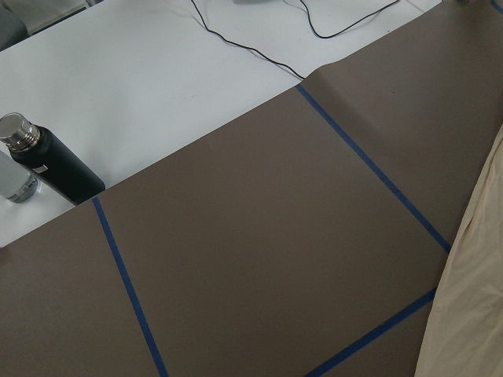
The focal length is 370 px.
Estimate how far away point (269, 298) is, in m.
0.489
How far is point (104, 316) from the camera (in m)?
0.509
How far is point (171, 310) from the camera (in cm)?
50.0
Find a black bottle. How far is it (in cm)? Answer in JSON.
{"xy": [34, 145], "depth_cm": 55.2}
